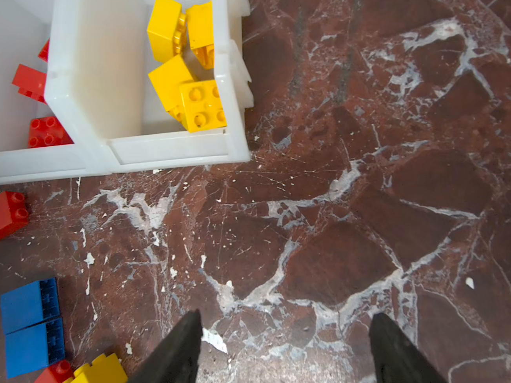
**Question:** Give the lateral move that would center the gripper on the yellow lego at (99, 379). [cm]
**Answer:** That's 13.6 cm left.

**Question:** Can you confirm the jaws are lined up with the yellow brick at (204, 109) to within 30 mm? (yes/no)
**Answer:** No.

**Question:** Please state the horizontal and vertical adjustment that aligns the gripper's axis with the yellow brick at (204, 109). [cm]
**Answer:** You'd move 5.4 cm left and 3.9 cm up.

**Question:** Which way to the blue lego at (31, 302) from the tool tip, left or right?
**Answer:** Should be left.

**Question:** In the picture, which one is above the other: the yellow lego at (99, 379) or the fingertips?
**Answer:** The fingertips appear above the yellow lego at (99, 379) in the picture.

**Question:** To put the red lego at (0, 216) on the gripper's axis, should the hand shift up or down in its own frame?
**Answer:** The gripper should go down.

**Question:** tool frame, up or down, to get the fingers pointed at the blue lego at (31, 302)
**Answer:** Move the gripper down.

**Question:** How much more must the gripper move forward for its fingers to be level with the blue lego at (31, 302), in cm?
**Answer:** 9.5 cm along the approach axis.

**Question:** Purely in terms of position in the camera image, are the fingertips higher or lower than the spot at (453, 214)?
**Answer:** The fingertips are lower in the camera image.

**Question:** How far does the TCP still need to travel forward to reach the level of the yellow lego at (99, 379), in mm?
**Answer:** About 52 mm, forward only.

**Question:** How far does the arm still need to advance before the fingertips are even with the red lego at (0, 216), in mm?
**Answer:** 143 mm ahead.

